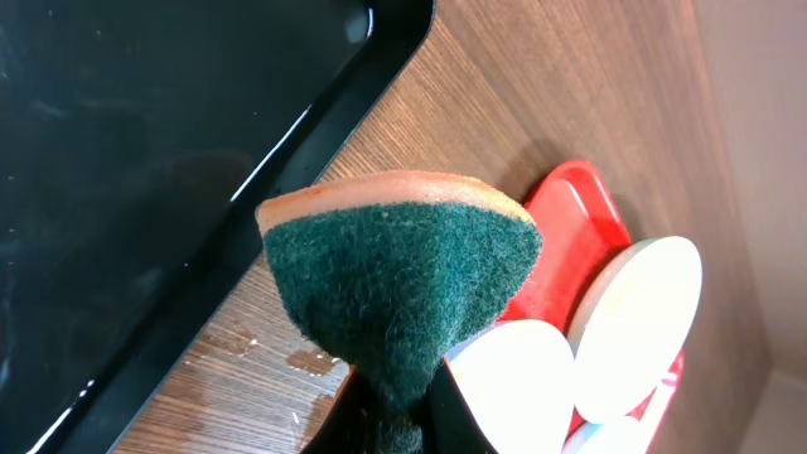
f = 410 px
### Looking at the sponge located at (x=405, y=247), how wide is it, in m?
Around 0.046 m

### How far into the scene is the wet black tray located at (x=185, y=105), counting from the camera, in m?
Around 0.154 m

